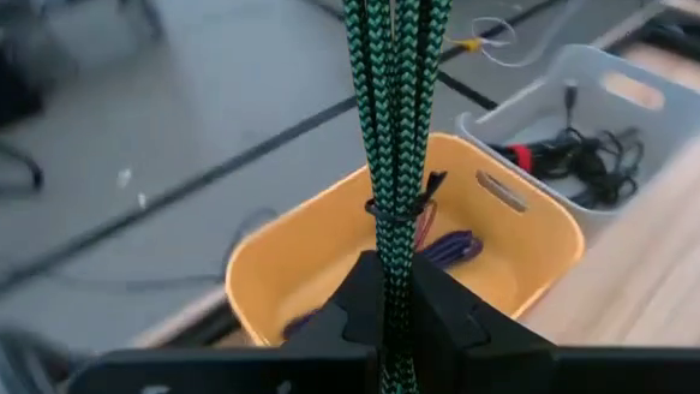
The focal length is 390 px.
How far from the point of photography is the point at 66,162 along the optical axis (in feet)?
5.413

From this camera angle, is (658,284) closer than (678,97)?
Yes

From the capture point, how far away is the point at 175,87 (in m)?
1.997

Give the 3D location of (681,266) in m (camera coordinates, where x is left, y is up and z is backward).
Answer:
(-0.279, -0.058, -0.315)

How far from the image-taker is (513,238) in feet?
0.964

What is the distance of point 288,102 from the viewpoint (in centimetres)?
189.2

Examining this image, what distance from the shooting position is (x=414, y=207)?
3.65 inches

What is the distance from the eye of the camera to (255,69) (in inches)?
82.11

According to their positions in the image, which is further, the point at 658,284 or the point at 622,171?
the point at 622,171

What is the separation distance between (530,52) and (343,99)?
1019 mm

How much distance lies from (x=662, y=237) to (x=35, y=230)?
1.789 metres

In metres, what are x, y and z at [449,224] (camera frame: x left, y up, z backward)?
(-0.089, -0.024, -0.344)

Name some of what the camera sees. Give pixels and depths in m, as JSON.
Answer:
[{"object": "yellow bin", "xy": [273, 285], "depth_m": 0.282}]

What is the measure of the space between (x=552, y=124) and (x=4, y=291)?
1.629 m

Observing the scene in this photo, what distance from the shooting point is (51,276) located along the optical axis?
129.2cm

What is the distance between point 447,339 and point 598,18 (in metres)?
2.787

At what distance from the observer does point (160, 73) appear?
2073mm
